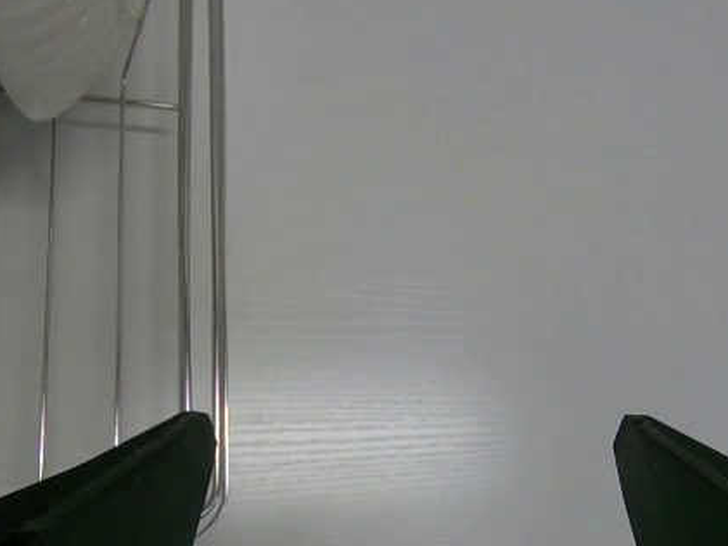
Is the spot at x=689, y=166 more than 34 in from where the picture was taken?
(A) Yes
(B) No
(B)

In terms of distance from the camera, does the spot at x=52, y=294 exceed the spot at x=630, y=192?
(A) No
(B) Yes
(A)

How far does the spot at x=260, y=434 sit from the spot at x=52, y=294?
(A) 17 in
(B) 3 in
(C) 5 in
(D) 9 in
(C)

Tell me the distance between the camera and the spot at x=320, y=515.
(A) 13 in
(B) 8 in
(A)

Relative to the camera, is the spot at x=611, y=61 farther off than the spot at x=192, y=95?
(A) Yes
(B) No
(A)

